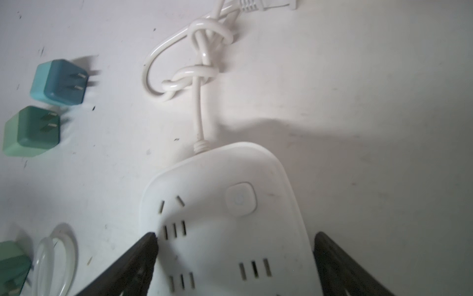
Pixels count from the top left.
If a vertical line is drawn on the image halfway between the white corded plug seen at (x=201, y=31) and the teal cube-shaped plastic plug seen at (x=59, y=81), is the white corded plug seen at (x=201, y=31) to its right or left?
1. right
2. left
1
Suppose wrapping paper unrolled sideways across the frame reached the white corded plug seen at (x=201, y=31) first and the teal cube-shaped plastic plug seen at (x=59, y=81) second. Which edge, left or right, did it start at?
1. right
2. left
1
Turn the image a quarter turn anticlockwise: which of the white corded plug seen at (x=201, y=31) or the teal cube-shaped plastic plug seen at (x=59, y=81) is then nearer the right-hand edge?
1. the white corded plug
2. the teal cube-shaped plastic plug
2
